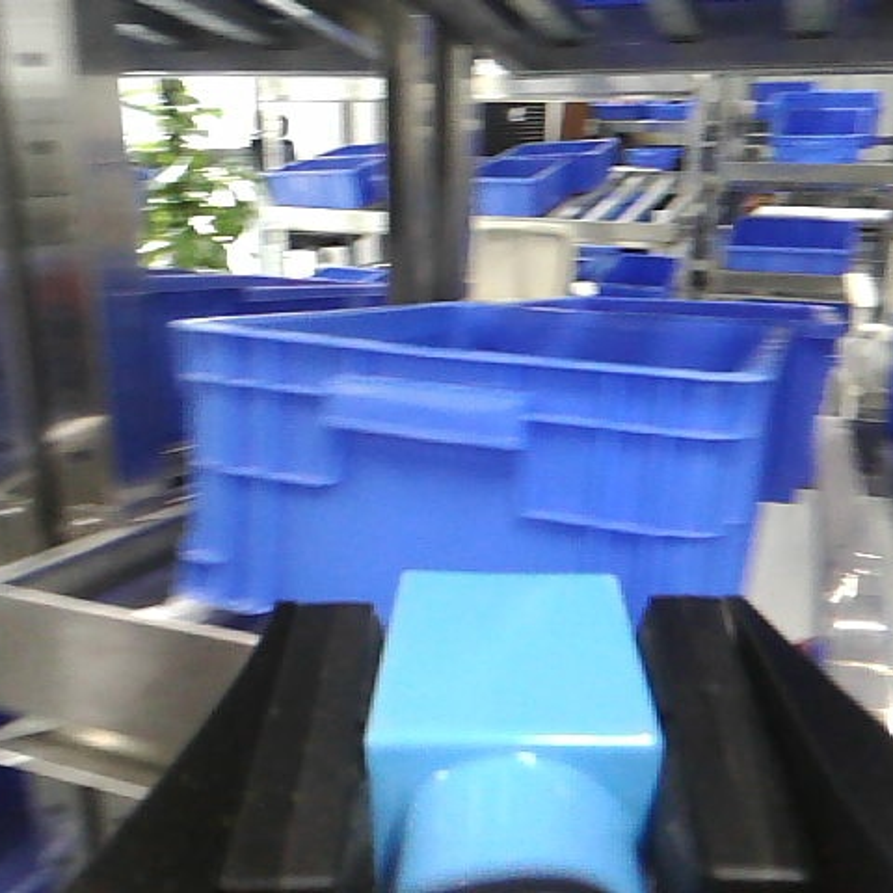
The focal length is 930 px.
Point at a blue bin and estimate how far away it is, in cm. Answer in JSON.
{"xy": [438, 436], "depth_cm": 44.0}
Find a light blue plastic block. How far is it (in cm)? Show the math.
Position in the image: (516, 743)
Edge pixels: (367, 732), (659, 732)
Size in pixels = 659 − 367 = 292 px
Real size ≈ 3.0 cm
Distance from the camera = focal length × real size ÷ size in pixels = 930 × 3.0 ÷ 292 = 9.6 cm
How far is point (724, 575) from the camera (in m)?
0.446
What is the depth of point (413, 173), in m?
1.160
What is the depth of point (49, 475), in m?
0.630
